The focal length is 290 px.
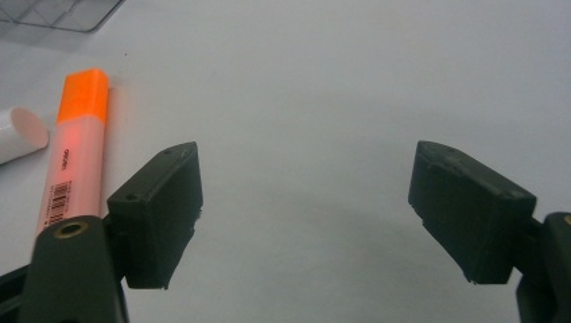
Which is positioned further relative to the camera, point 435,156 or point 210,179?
point 210,179

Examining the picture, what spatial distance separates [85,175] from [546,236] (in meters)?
0.18

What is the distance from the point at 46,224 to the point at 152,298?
6.2 cm

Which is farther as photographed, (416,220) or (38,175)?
(38,175)

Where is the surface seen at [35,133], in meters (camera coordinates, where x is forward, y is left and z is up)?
(0.168, 0.144, 0.017)

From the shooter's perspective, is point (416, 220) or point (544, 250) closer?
point (544, 250)

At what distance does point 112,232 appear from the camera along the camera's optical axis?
0.07m

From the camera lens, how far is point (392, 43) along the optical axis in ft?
0.60

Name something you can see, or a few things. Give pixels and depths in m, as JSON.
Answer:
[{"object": "glue stick", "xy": [20, 135], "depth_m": 0.159}]

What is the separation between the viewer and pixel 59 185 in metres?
0.14

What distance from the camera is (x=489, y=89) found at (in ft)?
0.51

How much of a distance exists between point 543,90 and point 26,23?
0.37 meters

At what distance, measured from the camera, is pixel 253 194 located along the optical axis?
5.63 inches

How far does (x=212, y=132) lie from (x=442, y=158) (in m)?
0.12

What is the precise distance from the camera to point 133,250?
6.9 centimetres

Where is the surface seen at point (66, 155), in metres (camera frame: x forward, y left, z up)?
(0.149, 0.112, 0.004)

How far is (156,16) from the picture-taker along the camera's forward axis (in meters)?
0.23

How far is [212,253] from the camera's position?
0.431ft
